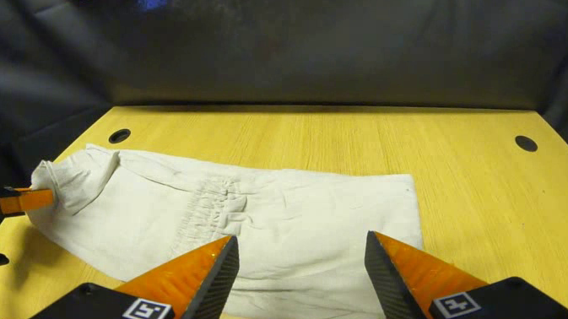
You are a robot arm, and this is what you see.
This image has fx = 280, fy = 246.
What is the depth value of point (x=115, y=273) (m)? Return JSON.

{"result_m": 0.262}

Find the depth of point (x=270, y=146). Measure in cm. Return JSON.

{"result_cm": 46.9}

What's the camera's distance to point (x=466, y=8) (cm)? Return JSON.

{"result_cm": 32.8}

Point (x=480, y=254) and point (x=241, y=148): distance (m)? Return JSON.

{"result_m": 0.414}

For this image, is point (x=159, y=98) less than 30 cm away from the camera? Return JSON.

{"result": false}

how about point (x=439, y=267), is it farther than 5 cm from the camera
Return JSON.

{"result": true}

